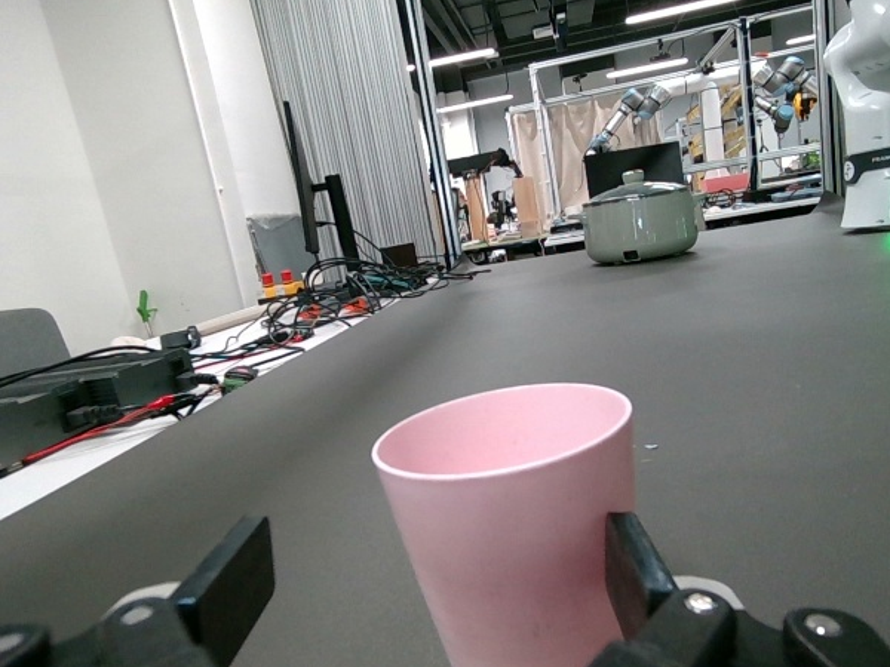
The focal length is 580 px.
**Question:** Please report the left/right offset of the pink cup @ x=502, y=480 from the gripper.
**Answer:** right by 15 millimetres

